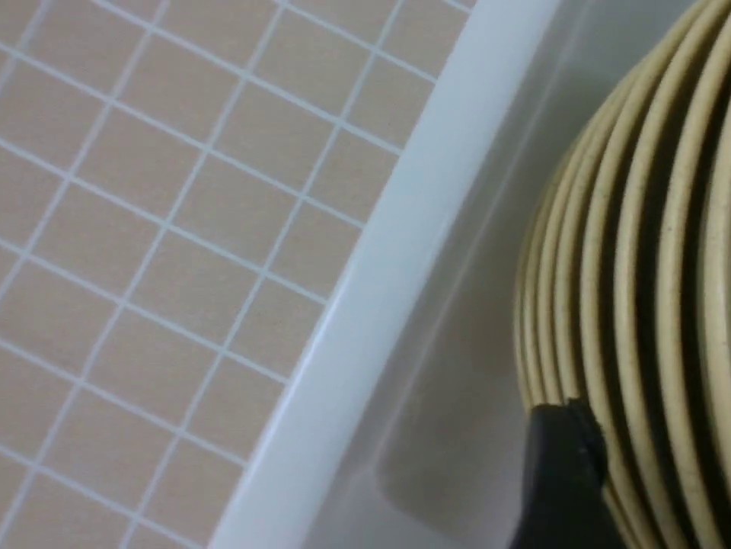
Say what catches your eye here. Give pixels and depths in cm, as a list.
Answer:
- stacked rims (646,229): 12.8 cm

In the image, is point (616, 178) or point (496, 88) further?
point (496, 88)

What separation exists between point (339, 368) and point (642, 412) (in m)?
0.08

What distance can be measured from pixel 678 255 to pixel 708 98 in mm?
31

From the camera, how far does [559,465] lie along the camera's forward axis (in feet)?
0.31

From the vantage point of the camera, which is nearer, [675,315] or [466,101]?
[675,315]

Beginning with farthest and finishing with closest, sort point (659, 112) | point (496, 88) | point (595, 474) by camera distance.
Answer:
point (496, 88), point (659, 112), point (595, 474)

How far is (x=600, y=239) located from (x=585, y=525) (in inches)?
2.66

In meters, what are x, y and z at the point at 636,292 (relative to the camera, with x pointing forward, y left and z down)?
(0.126, -0.051, 0.003)

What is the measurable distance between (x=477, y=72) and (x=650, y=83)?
6.3cm

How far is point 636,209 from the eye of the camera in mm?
126

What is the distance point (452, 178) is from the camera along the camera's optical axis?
0.19m

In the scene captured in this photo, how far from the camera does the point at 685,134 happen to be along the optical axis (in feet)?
0.40

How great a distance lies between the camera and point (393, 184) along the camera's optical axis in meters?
0.19

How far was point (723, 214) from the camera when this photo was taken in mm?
109

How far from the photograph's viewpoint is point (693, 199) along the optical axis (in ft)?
0.39

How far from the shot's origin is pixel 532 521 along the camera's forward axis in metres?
0.08

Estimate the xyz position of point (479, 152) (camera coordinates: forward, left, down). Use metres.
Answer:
(0.189, -0.031, -0.034)
